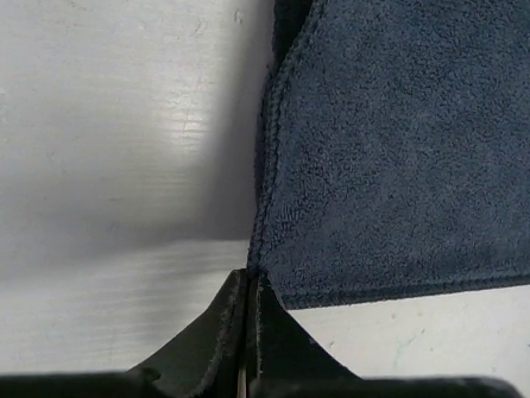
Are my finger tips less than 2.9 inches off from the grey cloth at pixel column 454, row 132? No.
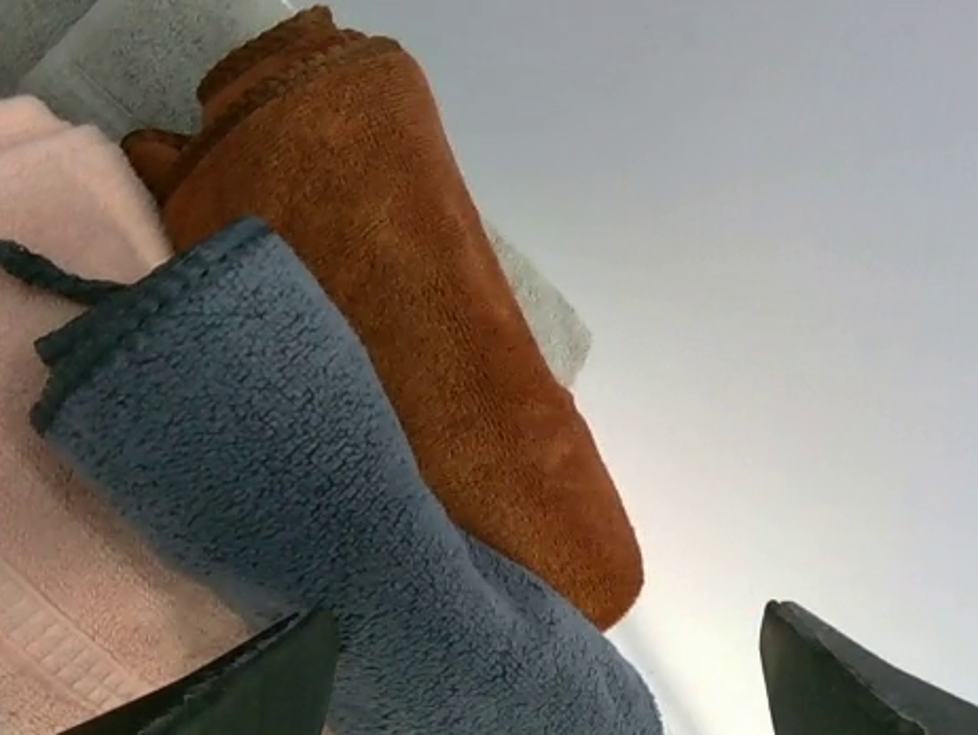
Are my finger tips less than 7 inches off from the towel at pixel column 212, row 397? Yes.
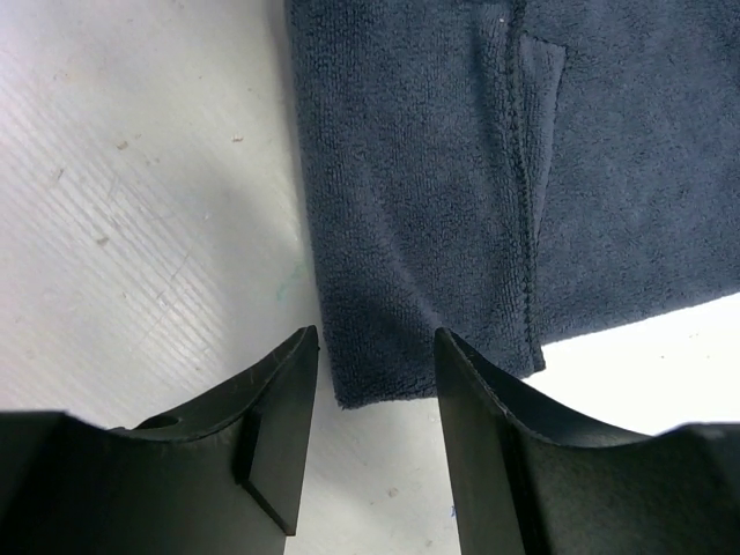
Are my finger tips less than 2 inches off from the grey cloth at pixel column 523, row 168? No.
